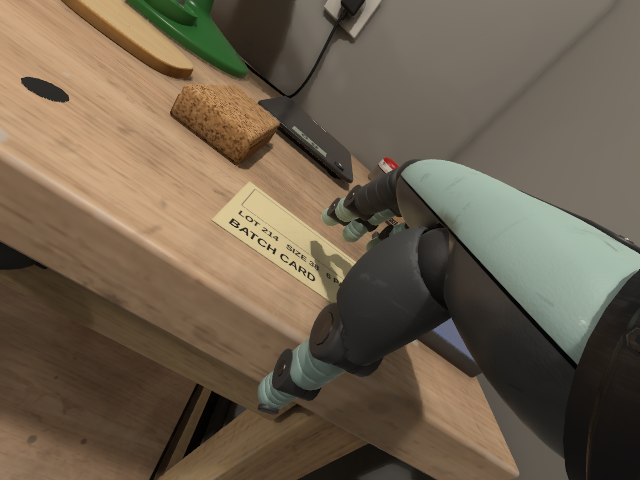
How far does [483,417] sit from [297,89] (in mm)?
668

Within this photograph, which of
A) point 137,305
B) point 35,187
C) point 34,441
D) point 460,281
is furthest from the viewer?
point 34,441

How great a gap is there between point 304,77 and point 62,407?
2.705 ft

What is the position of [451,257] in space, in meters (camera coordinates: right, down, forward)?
(0.032, 0.004, 0.068)

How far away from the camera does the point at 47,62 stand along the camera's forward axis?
0.166 meters

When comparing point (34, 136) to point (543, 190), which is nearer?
point (34, 136)

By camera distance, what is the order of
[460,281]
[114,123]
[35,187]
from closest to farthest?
[460,281] < [35,187] < [114,123]

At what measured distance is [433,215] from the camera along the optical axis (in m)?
0.082

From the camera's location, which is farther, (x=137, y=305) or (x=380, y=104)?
(x=380, y=104)

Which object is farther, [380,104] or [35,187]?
[380,104]

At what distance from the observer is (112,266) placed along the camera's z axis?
0.133m

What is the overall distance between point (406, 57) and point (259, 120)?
0.496 m

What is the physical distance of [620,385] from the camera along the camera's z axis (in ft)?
0.111

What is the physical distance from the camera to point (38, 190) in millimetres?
116

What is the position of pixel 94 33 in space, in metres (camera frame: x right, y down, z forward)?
(-0.186, -0.170, 0.231)

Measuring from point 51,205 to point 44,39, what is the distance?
0.468 ft

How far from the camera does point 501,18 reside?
55.8 cm

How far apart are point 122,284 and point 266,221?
0.312 ft

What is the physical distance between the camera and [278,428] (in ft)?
0.954

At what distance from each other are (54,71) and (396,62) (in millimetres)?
614

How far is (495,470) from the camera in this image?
19.6 cm

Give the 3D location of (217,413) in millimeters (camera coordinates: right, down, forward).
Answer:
(-324, 549, 889)

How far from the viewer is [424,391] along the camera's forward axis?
0.190 m
